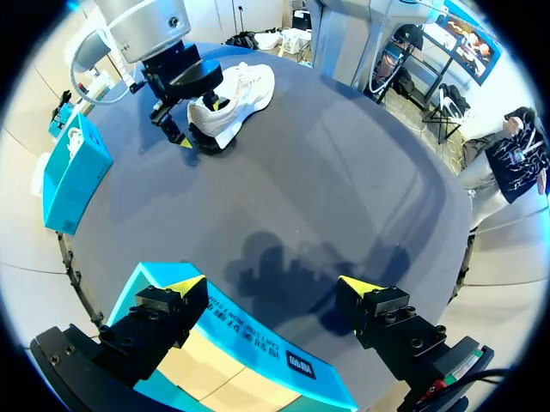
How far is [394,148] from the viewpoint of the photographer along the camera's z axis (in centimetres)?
37.5

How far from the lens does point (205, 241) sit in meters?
0.320

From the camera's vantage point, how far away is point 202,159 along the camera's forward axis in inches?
14.37

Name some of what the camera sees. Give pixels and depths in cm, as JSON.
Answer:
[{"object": "sneaker", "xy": [236, 90], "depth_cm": 30.4}]

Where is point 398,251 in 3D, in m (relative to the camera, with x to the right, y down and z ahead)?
(0.264, 0.088, 0.311)

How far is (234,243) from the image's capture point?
0.319m

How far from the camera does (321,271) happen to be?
1.003 feet

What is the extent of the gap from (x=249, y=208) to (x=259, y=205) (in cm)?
1.8

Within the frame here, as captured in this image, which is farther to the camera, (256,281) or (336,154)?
(336,154)

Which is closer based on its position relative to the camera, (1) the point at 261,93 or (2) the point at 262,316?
(2) the point at 262,316

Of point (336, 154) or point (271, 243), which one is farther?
point (336, 154)

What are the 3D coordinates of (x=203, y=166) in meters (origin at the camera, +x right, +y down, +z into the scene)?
(-0.149, -0.094, 0.361)

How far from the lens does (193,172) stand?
35.7 cm

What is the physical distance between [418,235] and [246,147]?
0.443 meters

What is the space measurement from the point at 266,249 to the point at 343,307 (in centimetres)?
22.5

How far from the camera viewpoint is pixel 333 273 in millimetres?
304

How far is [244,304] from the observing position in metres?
0.291

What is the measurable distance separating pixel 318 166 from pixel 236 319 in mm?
320
